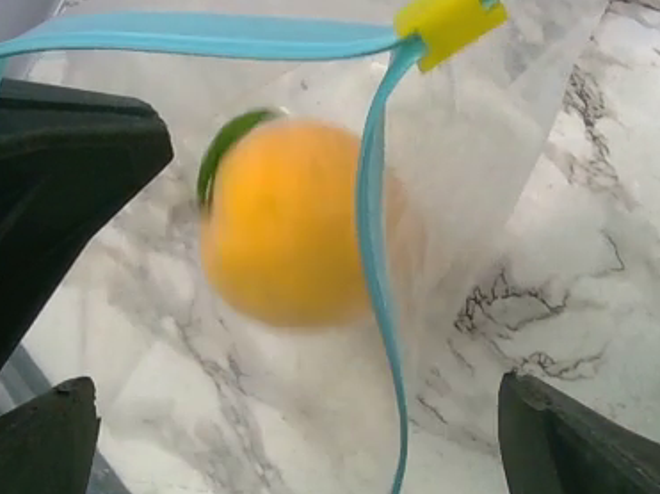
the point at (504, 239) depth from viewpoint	11.7 in.
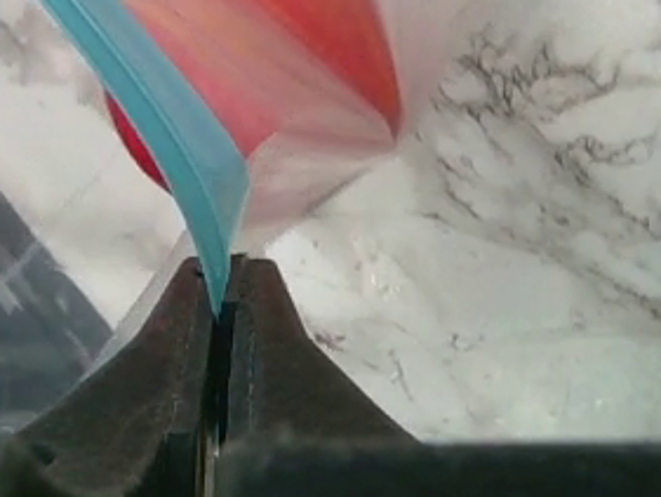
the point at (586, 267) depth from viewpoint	13.3 in.
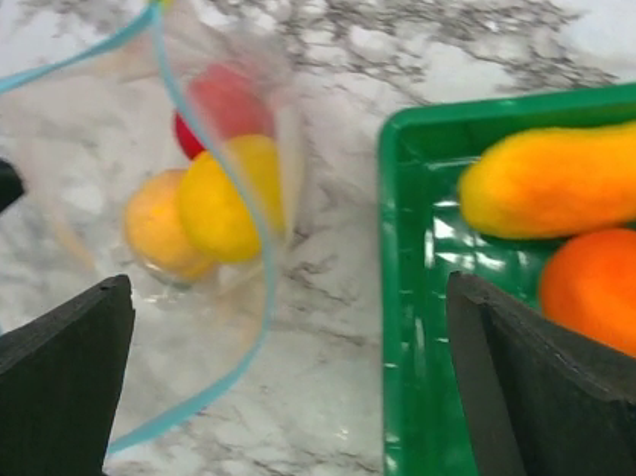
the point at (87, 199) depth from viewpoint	19.3 in.
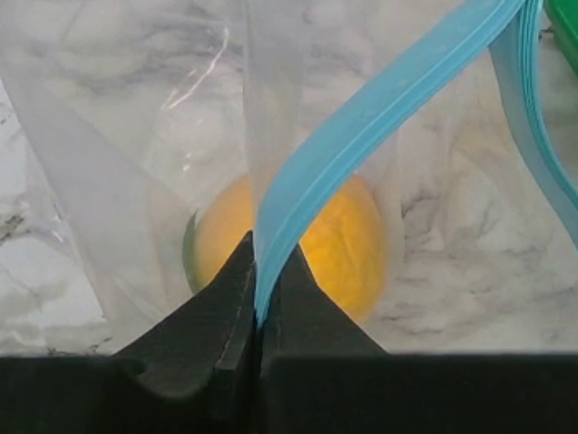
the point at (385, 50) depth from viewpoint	12.9 in.
